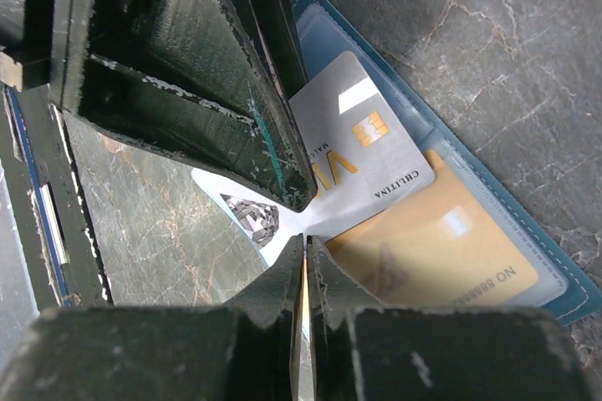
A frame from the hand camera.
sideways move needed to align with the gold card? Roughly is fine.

right: 5cm

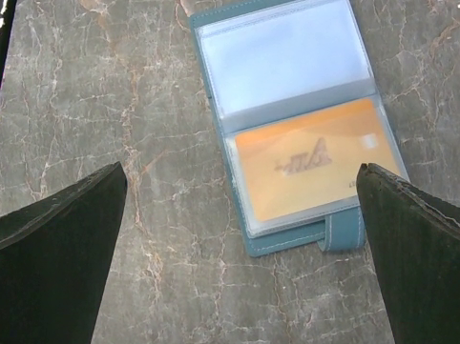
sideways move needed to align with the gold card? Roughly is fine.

right: 4cm

